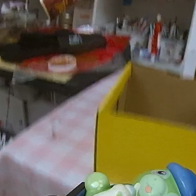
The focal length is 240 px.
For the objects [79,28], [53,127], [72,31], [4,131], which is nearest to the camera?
[53,127]

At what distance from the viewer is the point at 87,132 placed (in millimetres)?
444

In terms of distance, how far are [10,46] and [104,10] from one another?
0.412 meters

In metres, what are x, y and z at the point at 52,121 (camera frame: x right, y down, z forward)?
(-0.094, 0.045, 0.476)

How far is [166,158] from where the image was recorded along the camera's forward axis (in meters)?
0.286

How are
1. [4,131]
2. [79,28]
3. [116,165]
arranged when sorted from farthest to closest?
[4,131], [79,28], [116,165]

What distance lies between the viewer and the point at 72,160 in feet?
1.213

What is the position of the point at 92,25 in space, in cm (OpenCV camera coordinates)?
(-2.9, -29.5, 94.3)

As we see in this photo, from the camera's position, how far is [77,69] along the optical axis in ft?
2.254

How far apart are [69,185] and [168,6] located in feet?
3.061

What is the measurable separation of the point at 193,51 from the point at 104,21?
0.421m

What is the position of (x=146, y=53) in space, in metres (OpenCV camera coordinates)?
(0.187, -0.177, 0.904)

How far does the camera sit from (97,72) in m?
0.684

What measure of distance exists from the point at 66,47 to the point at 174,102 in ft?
1.344

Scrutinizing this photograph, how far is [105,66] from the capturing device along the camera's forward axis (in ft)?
2.317

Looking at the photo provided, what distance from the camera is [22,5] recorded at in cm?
114.2

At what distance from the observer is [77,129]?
1.493ft

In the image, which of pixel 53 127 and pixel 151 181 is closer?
pixel 151 181

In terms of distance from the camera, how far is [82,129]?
456mm

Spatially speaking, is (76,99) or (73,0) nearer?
(76,99)

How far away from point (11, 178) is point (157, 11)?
0.934 m

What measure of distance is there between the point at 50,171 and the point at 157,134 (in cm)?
17.5
